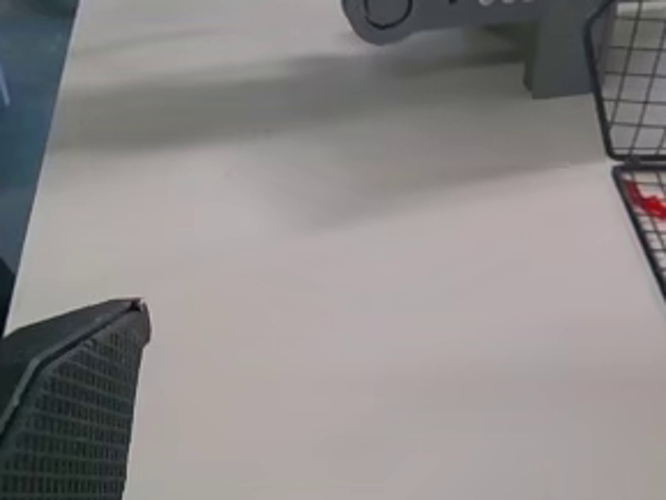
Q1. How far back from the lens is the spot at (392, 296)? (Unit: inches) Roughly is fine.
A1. It's roughly 14 inches from the lens.

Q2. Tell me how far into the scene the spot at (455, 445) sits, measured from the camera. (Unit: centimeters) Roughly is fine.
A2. Maybe 29 centimeters.

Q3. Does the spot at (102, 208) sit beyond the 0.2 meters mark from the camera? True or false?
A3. true

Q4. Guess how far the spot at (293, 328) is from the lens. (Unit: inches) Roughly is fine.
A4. Close to 13 inches.

